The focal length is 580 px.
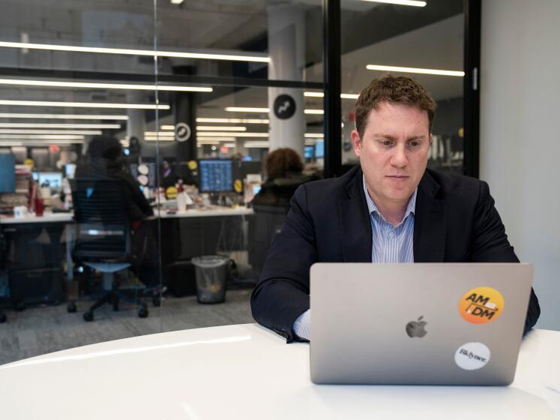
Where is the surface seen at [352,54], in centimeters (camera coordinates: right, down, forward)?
(55, -118, 440)

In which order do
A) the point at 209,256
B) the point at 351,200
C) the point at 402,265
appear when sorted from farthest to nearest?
1. the point at 209,256
2. the point at 351,200
3. the point at 402,265

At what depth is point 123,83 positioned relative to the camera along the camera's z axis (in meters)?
4.24

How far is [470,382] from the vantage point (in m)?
1.13

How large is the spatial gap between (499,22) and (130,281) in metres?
3.45

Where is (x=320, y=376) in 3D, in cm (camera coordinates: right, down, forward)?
(8, 33, 114)

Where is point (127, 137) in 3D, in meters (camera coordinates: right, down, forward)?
(-1.16, -0.55, 4.37)

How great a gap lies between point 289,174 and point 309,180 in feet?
0.64

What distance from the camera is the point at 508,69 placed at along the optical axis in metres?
4.31

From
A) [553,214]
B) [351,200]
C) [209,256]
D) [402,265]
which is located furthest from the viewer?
[209,256]

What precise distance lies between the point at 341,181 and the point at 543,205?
262 cm

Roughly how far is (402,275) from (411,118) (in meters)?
0.71

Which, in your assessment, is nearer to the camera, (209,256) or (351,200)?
(351,200)

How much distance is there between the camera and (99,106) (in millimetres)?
4265

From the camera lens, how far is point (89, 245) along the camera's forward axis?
14.4ft

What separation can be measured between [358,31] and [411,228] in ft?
9.68

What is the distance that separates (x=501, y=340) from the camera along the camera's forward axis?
107 cm

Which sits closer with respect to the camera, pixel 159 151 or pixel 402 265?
pixel 402 265

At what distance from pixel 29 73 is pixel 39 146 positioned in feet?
1.71

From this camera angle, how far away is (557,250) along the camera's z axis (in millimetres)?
3890

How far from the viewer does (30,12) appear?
4010 millimetres

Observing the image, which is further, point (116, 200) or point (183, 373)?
point (116, 200)

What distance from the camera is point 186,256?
15.0 feet
